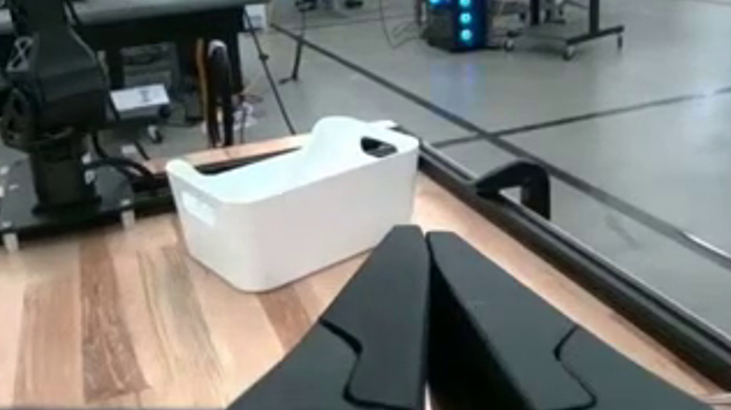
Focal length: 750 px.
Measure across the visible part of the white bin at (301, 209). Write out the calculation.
Real size ≈ 20.7 cm
Opposite edges: (184, 235), (415, 170)
Apparent size = √((415 - 184)² + (235 - 170)²) = 240 px
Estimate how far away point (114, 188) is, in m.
0.766
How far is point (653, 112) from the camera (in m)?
3.691
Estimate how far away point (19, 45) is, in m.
0.676
